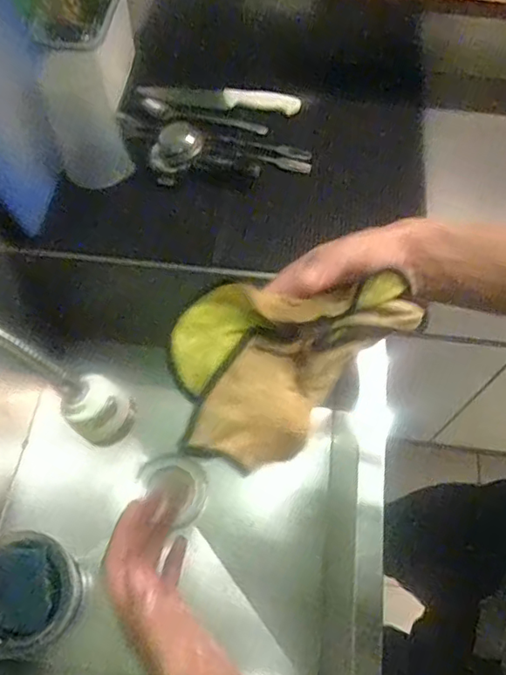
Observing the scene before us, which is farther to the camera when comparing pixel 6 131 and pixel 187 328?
pixel 6 131

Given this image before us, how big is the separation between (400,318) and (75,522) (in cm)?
68.0

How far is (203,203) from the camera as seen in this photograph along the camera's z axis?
0.837 meters

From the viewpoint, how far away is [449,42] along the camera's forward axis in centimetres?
84.4

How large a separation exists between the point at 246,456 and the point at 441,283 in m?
0.201

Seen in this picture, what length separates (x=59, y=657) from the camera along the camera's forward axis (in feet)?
2.453

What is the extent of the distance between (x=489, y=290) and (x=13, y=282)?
2.241 feet

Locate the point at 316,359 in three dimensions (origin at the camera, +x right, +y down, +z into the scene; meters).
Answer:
(0.047, 0.016, 0.408)

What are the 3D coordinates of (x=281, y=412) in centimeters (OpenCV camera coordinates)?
(2.0, 5.2, 38.3)

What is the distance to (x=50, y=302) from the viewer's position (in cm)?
86.1

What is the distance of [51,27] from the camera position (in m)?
0.799

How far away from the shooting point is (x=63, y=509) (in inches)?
34.67

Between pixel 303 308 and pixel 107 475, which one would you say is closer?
pixel 303 308

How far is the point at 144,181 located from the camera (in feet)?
2.726

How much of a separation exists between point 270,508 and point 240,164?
57.5cm

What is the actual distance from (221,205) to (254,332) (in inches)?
19.61

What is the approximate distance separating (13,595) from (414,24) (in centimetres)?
100.8

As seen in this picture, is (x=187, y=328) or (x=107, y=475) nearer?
(x=187, y=328)

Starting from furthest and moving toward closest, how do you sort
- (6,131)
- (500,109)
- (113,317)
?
1. (500,109)
2. (113,317)
3. (6,131)

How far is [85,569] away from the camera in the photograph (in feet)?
2.789

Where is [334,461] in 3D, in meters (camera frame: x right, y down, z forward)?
(0.151, 0.231, 1.028)

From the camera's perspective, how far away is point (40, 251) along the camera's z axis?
2.596ft

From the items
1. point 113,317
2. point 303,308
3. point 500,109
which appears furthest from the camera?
point 500,109
